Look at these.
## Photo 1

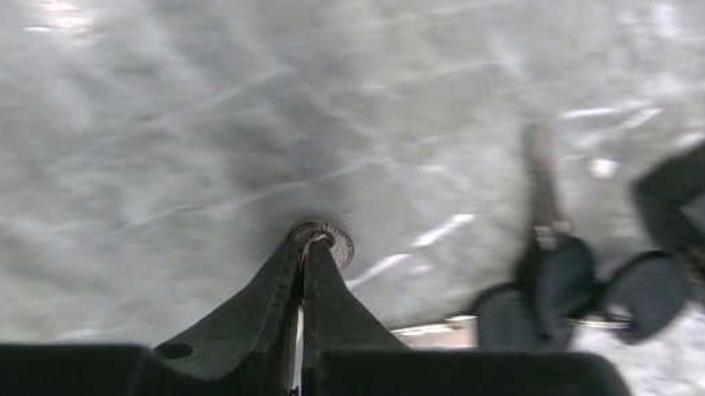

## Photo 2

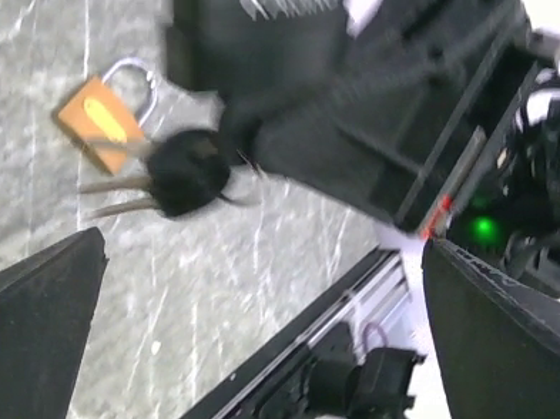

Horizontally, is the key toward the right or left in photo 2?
left
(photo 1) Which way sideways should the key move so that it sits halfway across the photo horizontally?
left
